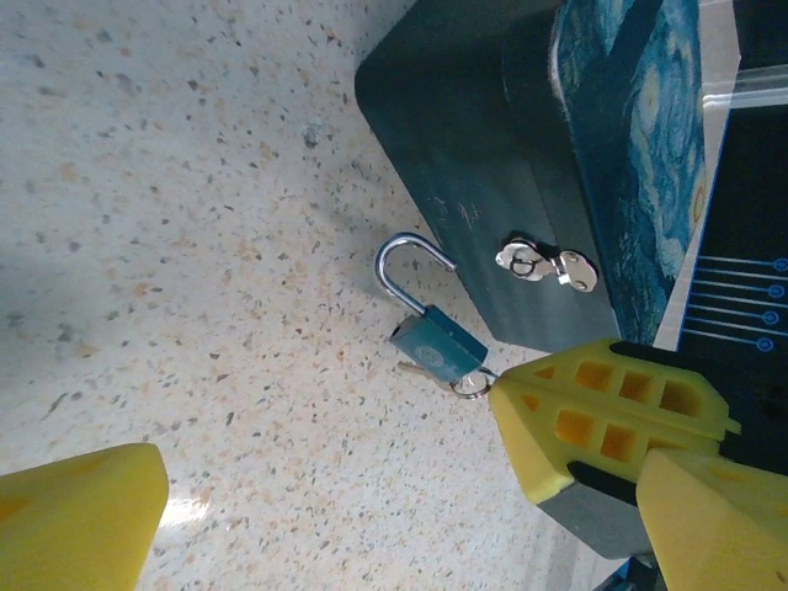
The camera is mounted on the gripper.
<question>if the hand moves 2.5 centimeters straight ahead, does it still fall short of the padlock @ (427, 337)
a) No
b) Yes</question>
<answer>b)</answer>
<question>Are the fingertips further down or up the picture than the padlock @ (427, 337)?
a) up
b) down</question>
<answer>b)</answer>
